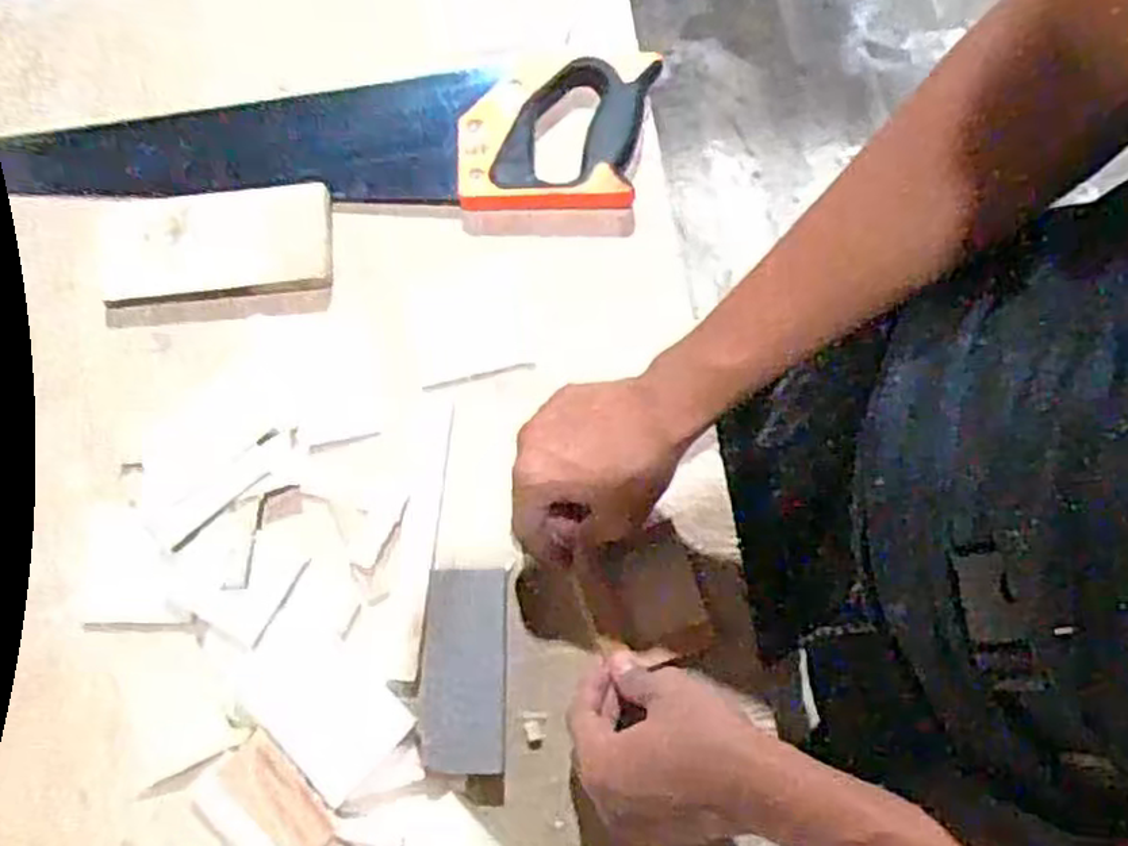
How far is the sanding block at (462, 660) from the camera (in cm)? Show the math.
Edges: (464, 569), (460, 775)
Actual span ~ 12.8 cm
Span in pixels = sqrt((464 - 460)**2 + (775 - 569)**2) = 206 px
Focal length ~ 920 px
Depth = focal length * actual span / span in pixels = 920 * 12.8 / 206 = 57.2 cm
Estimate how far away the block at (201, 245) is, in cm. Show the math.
Edges: (100, 255), (331, 234)
Actual span ~ 15.5 cm
Span in pixels = sqrt((331 - 100)**2 + (255 - 234)**2) = 232 px
Depth = focal length * actual span / span in pixels = 920 * 15.5 / 232 = 61.5 cm
